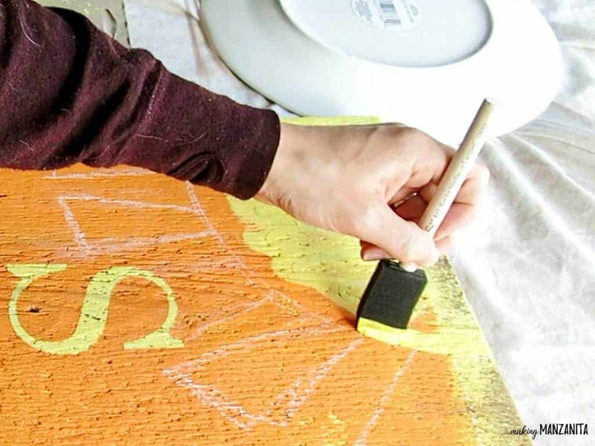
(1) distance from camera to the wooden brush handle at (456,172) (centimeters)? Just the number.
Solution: 66.6
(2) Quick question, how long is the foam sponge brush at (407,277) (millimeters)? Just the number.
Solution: 149
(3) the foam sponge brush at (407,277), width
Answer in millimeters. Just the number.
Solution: 31
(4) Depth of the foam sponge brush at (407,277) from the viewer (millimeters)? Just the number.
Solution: 696
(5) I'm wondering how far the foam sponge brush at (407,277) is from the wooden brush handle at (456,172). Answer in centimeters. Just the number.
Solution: 6.9
